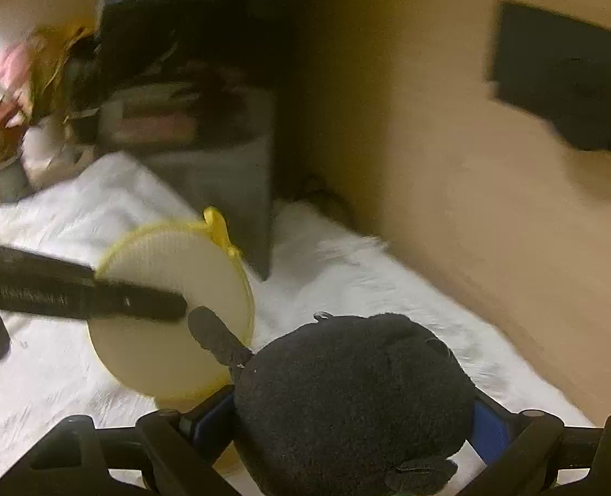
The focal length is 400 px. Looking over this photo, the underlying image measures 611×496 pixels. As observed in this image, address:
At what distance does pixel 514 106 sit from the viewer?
279 millimetres

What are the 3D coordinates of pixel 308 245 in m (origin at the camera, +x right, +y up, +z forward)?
(0.003, 0.003, 0.488)

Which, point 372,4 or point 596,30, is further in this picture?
point 372,4

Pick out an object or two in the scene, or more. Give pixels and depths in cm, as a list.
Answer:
- dark box (218, 155): 48.3 cm
- black plush toy (354, 412): 9.8 cm
- white cloth (59, 374): 42.8 cm

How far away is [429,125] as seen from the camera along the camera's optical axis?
381mm

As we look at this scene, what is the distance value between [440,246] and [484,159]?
0.112m

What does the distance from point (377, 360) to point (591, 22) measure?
11.49 inches

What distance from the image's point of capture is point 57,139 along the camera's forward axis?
986 millimetres

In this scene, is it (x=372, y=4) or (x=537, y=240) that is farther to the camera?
(x=372, y=4)

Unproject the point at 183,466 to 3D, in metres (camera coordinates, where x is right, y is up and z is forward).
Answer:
(-0.024, -0.040, 0.066)

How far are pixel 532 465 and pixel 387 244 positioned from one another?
0.397m

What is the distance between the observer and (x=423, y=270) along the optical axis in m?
0.443

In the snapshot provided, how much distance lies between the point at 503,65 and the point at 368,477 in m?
0.313

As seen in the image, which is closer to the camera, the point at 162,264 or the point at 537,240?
the point at 162,264

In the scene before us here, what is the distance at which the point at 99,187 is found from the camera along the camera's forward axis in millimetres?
706

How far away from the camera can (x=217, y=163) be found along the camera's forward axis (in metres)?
0.491

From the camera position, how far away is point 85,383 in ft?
1.381

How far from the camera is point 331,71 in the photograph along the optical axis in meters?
0.462
